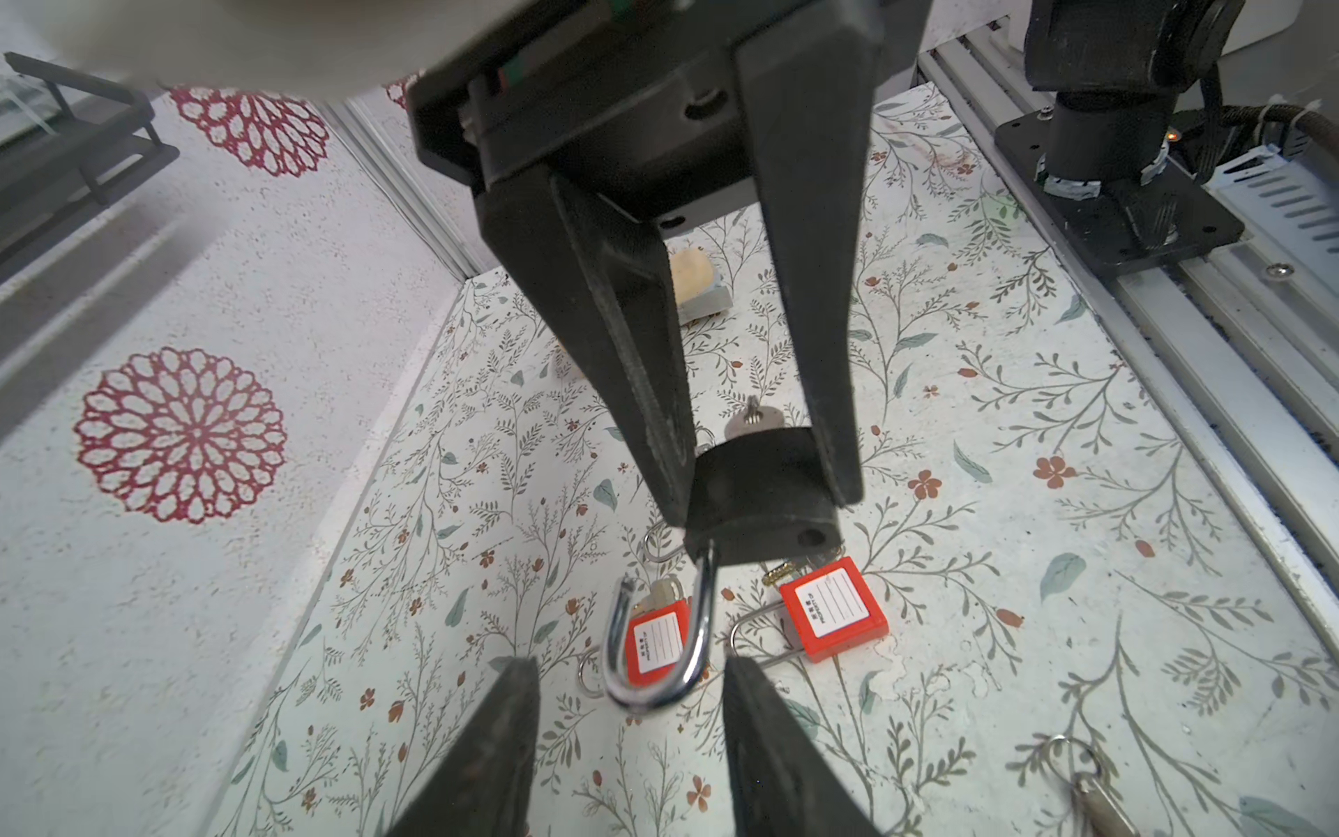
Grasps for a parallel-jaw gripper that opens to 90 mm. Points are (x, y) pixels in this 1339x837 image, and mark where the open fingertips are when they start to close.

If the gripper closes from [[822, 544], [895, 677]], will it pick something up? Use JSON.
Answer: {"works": true}

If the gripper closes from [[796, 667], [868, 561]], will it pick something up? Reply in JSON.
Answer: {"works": false, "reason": "blocked"}

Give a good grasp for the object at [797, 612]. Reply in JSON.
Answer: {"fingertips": [[780, 635], [890, 589]]}

